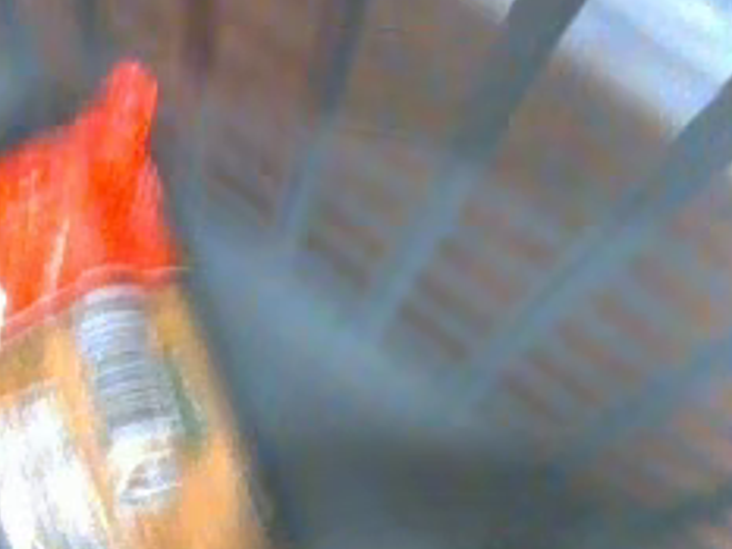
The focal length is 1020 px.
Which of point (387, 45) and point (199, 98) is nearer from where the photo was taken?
point (387, 45)

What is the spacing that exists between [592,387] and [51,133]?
18.2cm

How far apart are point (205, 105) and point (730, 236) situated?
0.144m

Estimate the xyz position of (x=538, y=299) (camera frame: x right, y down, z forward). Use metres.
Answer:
(0.043, 0.007, 0.264)

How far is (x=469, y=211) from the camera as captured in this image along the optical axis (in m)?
0.251

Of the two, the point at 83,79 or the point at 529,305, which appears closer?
the point at 529,305

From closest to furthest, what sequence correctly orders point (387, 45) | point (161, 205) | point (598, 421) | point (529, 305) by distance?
point (387, 45) → point (529, 305) → point (598, 421) → point (161, 205)

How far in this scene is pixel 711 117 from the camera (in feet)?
0.601

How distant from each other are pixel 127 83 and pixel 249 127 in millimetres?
49

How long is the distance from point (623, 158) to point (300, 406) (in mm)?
161

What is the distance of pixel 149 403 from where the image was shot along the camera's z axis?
0.288 meters

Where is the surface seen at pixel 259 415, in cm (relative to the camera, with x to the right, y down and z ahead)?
(-3.5, 4.7, 33.2)

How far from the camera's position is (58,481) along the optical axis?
279mm

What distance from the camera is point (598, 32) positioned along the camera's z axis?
7.16 inches

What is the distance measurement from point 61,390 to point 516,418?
14.1cm

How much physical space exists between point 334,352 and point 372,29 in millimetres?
143

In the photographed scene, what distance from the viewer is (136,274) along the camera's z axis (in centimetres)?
30.1

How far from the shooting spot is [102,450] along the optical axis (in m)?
0.281

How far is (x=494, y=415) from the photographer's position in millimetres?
330

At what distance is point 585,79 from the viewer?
7.62 inches

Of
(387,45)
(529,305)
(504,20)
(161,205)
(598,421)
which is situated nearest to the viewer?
(504,20)

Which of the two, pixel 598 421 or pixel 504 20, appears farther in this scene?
pixel 598 421

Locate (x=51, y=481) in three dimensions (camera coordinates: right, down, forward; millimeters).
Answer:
(-89, 59, 280)
